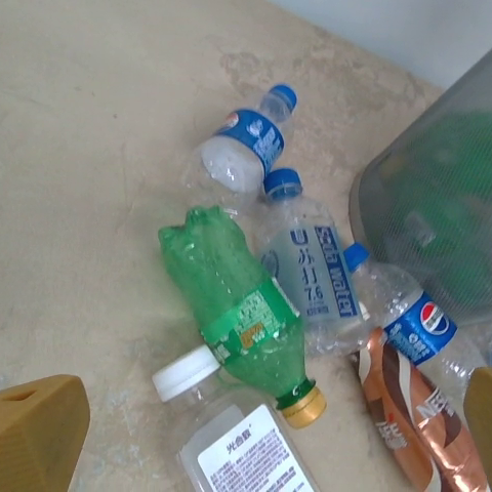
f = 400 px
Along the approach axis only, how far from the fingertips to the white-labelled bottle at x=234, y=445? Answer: 8.5 centimeters.
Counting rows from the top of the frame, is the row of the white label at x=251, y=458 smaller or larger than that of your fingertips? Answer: Larger.
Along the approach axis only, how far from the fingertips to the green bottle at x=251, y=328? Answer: 12.9 centimeters.
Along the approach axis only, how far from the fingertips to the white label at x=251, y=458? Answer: 8.3 centimeters.
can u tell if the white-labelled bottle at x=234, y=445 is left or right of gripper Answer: Left.
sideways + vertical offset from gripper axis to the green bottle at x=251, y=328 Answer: Left 1.3 centimeters, down 8.3 centimeters.
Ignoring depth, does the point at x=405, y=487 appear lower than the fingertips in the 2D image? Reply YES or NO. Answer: YES.
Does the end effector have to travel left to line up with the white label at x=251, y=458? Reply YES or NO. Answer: YES.
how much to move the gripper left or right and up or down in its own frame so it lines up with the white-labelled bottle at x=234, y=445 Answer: Left 2.2 centimeters, down 13.2 centimeters.
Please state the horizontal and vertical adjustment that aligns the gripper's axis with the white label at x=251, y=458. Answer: Left 1.2 centimeters, down 14.2 centimeters.
